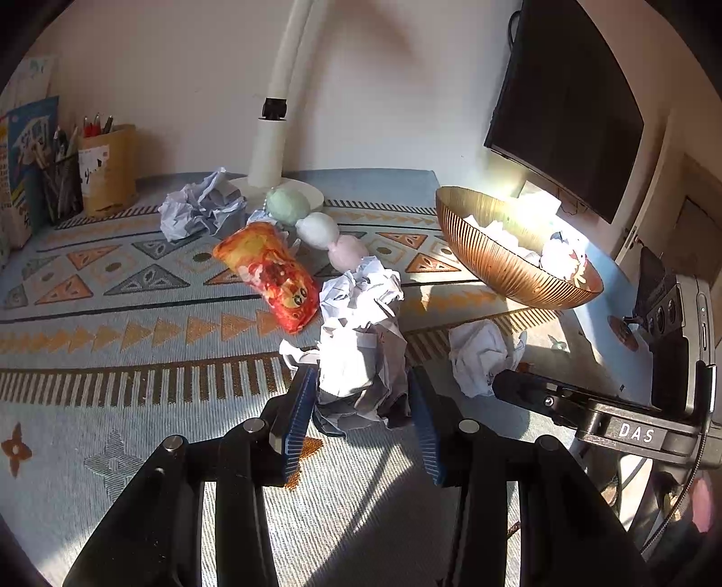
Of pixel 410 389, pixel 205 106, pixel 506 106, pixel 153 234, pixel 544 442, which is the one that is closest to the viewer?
pixel 544 442

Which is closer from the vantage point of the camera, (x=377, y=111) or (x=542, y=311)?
(x=542, y=311)

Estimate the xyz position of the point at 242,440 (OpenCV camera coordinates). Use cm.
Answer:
(-3.4, 4.1, 6.9)

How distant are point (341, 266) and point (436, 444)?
0.186 metres

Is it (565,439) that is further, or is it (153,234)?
(153,234)

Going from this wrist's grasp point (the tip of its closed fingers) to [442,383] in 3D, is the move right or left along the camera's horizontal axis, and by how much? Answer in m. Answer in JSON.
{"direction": "right", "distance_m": 0.061}

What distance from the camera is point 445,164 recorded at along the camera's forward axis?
1.699 ft

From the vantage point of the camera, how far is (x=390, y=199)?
0.462m

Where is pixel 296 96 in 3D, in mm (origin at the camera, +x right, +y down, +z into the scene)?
(-96, -321, 341)

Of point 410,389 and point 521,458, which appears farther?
point 410,389

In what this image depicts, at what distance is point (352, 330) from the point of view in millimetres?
114

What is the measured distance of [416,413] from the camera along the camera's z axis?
0.100 meters

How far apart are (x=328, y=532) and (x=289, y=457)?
69 millimetres

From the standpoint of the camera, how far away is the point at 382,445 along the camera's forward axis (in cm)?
14.1

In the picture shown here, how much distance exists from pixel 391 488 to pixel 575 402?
0.106m

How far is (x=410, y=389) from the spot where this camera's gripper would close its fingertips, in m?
0.029

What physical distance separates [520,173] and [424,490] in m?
0.762

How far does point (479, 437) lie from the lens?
0.070 m

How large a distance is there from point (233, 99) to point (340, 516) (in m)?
0.489

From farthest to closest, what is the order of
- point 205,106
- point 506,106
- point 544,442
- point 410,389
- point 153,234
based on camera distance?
point 506,106 → point 205,106 → point 153,234 → point 410,389 → point 544,442

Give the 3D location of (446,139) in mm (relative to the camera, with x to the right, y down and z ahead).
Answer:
(182, -331, 476)

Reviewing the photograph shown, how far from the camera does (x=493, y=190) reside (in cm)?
60.7

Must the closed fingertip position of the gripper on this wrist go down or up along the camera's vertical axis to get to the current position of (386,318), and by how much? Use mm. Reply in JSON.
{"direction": "up", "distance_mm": 26}

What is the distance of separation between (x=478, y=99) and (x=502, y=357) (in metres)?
0.551

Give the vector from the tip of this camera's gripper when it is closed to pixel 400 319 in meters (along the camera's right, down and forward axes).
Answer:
(0.035, -0.020, 0.098)

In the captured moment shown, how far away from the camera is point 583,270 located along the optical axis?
0.978 ft

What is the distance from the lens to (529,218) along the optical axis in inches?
15.87
